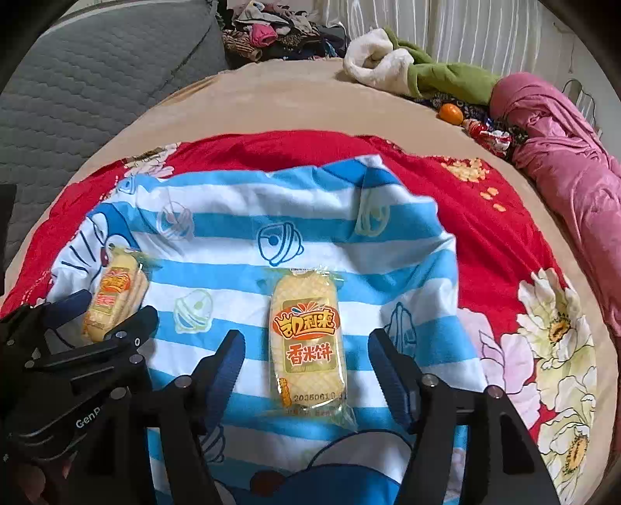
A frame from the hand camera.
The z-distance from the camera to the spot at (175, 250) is 7.1 inches.
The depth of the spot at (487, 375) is 5.1 inches.
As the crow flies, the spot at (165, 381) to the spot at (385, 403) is 5.7 inches.
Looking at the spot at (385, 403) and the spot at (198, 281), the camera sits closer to the spot at (385, 403).
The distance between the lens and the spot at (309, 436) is 4.5 inches.
